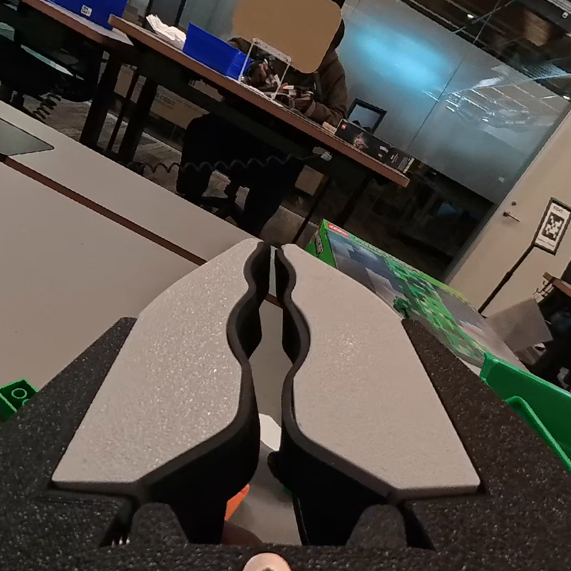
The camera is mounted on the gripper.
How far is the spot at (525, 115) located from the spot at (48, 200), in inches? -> Looks like 159.9 in.
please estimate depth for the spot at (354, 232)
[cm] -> Estimated at 416.0 cm.
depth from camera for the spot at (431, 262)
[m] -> The camera is 4.229 m from the spot at (431, 262).
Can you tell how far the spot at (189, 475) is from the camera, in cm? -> 6.5 cm, roughly.
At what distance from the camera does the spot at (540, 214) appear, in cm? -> Roughly 385.7 cm.
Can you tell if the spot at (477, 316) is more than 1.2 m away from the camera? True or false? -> False.
